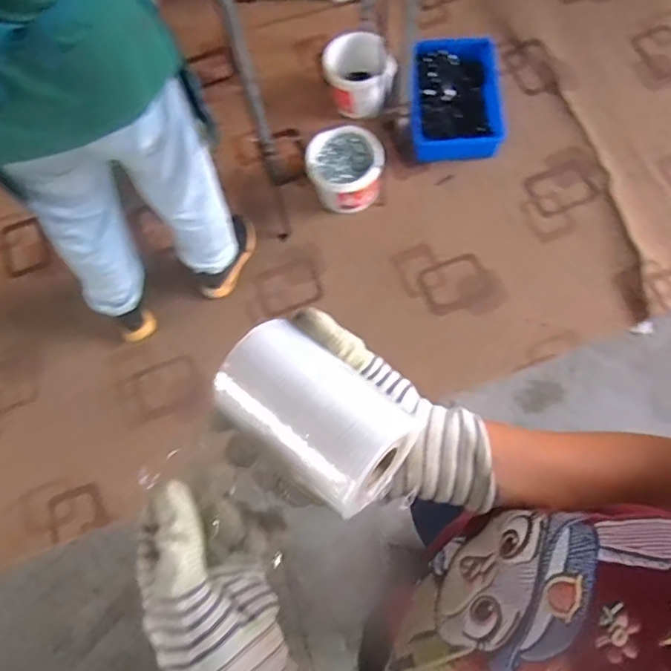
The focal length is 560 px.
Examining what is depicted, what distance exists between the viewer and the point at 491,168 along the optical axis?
1.622 meters

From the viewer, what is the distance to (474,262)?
1542 millimetres

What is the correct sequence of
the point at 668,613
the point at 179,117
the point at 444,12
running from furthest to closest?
the point at 444,12 → the point at 179,117 → the point at 668,613

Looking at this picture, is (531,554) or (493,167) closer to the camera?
(531,554)

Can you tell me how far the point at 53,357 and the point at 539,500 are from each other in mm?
1537

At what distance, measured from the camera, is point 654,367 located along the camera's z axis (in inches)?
55.35

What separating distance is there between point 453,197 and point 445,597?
1.434 metres

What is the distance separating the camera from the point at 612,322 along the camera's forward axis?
1.450 metres

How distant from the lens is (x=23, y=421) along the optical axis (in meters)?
1.505

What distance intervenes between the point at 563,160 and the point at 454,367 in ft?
2.403

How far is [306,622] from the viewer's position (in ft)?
4.265

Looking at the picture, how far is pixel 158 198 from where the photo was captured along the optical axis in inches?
45.99

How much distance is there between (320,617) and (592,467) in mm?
1153

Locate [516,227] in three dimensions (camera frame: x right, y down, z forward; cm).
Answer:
(51.6, -30.8, 159.0)

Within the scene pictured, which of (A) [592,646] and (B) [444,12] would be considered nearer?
(A) [592,646]

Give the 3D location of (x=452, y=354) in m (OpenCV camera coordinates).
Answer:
(0.313, 0.051, 1.491)

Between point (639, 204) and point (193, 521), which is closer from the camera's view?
point (193, 521)

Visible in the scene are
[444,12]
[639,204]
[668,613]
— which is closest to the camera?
[668,613]

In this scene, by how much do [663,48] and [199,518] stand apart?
2.236 meters

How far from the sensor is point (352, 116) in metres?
1.715

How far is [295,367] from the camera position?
0.312 metres

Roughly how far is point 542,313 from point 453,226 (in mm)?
345

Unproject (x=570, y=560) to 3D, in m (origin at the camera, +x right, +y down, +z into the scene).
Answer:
(0.110, 0.105, 0.261)
